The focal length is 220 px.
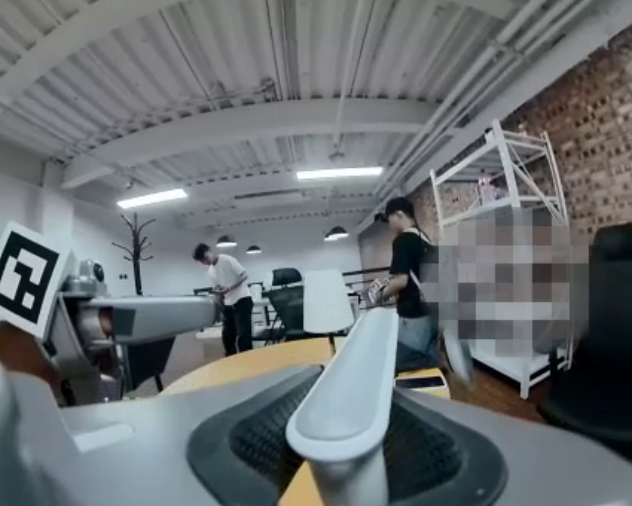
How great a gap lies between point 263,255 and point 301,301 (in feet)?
10.12

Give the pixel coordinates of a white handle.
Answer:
[353,390]

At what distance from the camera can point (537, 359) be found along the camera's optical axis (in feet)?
3.60

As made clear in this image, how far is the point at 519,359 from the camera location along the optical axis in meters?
1.23

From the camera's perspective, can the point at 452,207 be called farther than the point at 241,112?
Yes

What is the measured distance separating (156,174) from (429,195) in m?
4.59

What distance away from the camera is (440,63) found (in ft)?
5.26

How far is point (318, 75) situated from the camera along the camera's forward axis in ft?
6.17

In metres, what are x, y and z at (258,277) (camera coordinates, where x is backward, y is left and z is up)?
(-5.112, 1.327, -0.552)

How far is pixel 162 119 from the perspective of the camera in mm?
2184

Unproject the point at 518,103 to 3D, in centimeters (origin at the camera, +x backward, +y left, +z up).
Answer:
(-130.7, -175.0, 138.8)

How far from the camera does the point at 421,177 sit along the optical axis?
135.68 inches

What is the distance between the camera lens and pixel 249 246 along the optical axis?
517.1 centimetres

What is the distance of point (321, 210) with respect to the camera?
506.2cm

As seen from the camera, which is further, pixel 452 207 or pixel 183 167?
pixel 183 167

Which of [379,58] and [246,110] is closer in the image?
[379,58]

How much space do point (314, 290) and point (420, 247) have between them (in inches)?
31.78

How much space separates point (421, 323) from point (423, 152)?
2.62 metres
